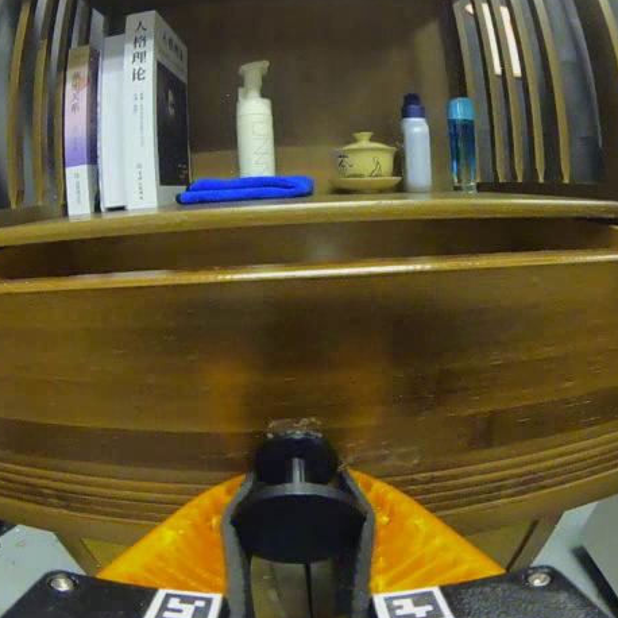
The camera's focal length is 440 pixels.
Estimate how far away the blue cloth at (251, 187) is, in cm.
47.0
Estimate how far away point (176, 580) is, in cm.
7.7
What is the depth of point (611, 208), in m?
0.268
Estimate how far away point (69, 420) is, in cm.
14.1
